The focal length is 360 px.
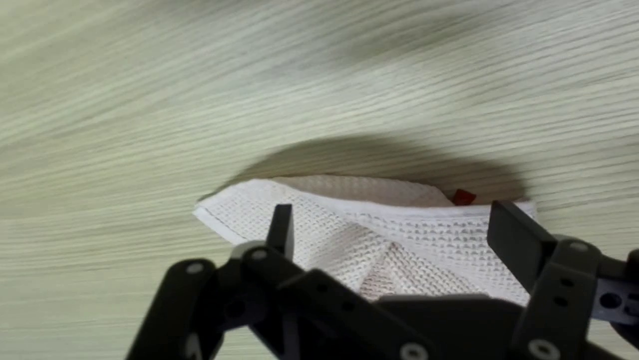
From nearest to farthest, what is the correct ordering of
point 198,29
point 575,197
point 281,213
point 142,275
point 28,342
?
point 281,213 → point 198,29 → point 575,197 → point 142,275 → point 28,342

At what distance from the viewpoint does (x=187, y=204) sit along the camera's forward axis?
28.2cm

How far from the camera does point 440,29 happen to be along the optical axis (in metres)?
0.184

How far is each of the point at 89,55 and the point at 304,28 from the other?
136 millimetres

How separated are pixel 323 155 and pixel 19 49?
20.3 cm

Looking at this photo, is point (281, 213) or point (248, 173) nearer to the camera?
point (281, 213)

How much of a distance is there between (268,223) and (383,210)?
0.334 ft

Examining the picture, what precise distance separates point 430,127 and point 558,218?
10.8cm

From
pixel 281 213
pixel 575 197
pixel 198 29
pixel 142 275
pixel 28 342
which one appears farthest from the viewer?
pixel 28 342

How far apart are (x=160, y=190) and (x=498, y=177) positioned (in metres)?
0.239

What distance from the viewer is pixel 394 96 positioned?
8.18 inches

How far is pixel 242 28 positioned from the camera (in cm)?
20.0

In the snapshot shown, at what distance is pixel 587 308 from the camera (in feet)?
0.262

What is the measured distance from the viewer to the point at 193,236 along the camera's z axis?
30.2 centimetres

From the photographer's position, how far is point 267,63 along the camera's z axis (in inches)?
8.22

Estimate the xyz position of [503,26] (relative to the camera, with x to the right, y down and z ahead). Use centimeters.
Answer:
(8.9, -7.3, 17.9)

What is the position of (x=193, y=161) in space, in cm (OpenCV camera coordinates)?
(-9.1, -1.0, 25.8)

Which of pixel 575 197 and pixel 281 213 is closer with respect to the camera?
pixel 281 213

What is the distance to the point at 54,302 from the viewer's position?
1.302 feet

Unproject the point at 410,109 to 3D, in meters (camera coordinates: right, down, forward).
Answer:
(0.051, -0.038, 0.211)

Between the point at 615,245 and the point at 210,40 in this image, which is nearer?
the point at 210,40

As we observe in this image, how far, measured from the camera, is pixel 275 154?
0.244 m
